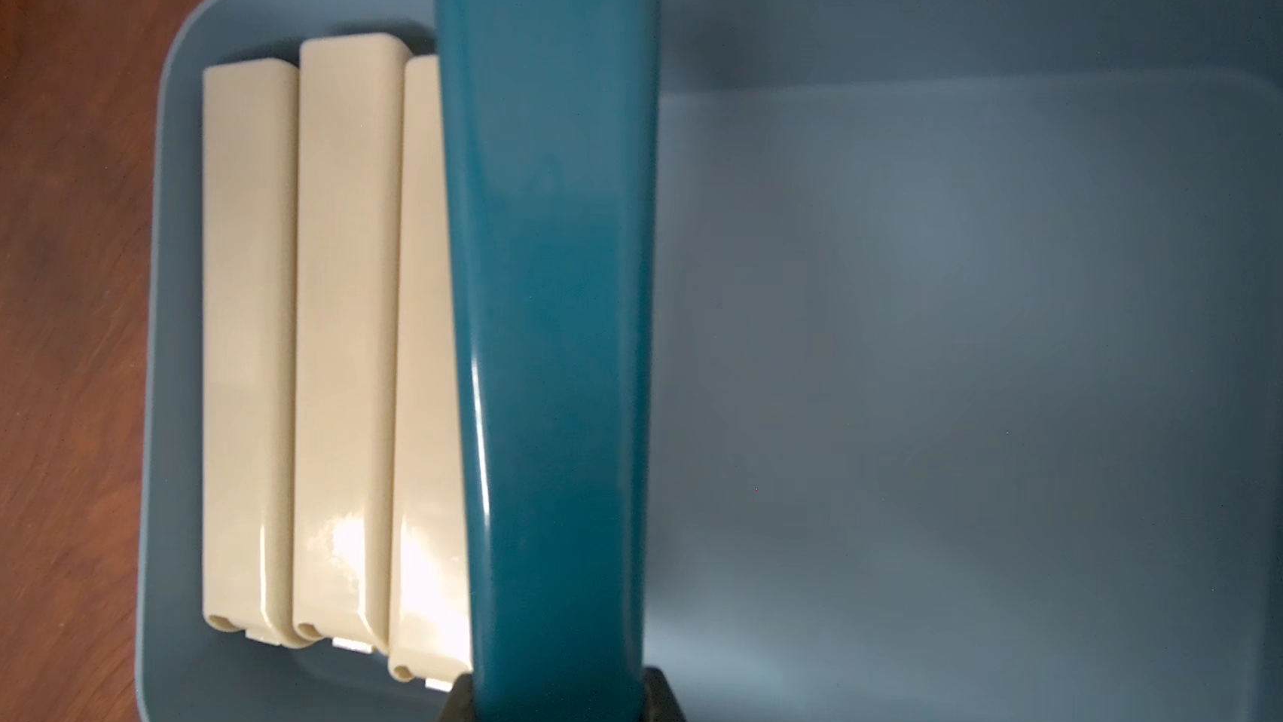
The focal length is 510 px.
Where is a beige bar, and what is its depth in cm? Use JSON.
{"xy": [251, 92], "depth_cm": 12.2}
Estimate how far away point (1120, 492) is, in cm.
11.9
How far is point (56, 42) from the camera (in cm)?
18.4
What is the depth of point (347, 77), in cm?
11.8
